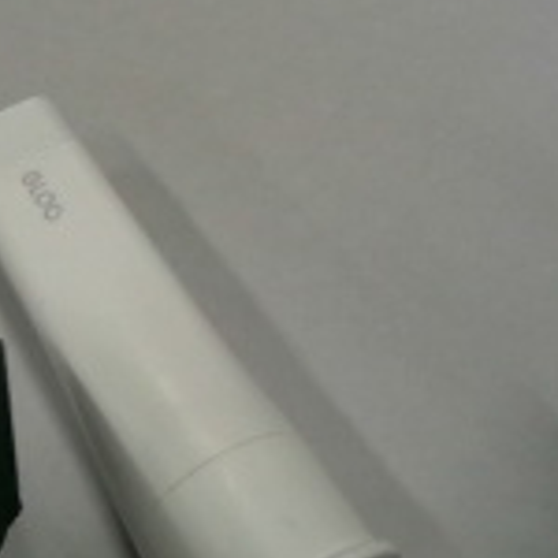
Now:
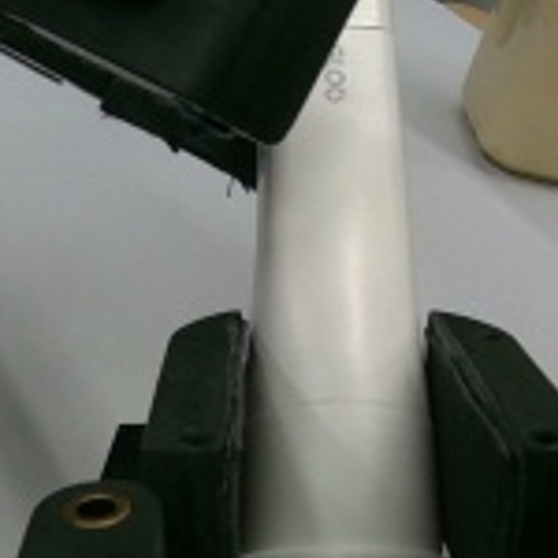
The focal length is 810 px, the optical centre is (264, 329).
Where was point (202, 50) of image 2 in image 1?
moved
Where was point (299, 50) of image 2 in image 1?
moved
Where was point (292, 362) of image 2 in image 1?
moved
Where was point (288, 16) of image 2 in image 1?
moved
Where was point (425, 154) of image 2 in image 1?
out of view
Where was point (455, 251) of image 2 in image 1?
out of view
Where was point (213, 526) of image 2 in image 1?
on the gripper
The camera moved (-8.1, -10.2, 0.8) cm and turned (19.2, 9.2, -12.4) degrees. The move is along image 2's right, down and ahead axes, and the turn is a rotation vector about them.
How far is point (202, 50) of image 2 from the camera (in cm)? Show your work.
Same point in image 1: it moved, so can't triangulate
Depth ≈ 7.5 cm
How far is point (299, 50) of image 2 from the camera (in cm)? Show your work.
Same point in image 1: it moved, so can't triangulate
Depth ≈ 8.7 cm
